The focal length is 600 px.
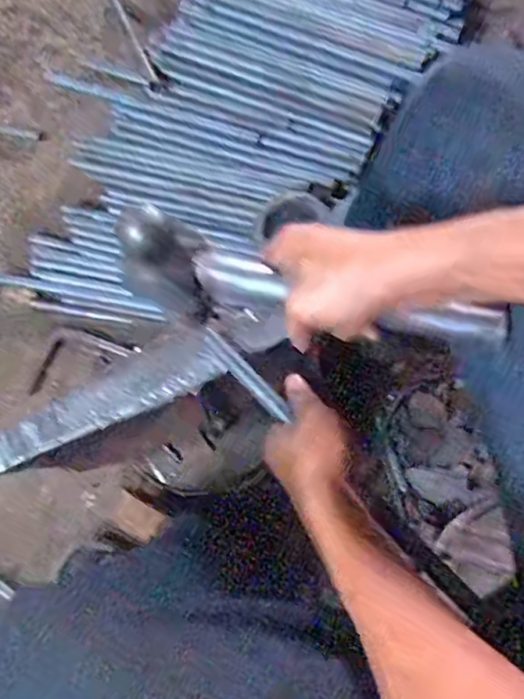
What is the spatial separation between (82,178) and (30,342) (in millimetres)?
271

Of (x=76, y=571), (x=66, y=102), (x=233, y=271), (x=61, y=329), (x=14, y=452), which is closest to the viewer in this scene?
(x=233, y=271)

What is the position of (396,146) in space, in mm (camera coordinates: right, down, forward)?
(198, -297, 895)

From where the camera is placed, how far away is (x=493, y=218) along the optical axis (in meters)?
0.338

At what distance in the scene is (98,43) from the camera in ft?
3.427

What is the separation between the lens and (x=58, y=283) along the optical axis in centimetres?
89.7

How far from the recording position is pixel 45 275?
904 millimetres

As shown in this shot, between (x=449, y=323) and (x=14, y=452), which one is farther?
(x=14, y=452)

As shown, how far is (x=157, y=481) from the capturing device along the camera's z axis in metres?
0.650

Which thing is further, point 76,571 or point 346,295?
point 76,571

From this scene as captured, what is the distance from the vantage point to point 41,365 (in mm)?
868

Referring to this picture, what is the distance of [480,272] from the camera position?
0.343 metres

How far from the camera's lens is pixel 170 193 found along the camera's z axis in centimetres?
91.8

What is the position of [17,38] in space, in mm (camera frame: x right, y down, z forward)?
(-420, -532, 1061)

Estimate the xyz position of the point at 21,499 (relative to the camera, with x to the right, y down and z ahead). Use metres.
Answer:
(-0.324, 0.203, 0.809)

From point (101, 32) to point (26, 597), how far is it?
909mm

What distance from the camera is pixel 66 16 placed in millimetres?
1078

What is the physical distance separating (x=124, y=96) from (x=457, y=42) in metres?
0.511

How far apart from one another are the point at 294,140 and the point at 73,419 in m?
0.571

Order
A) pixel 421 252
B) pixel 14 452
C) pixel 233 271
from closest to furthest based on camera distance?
pixel 421 252, pixel 233 271, pixel 14 452

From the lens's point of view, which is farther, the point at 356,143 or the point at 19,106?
the point at 19,106

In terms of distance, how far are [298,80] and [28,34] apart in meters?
0.509

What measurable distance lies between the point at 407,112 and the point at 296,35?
19.9 cm
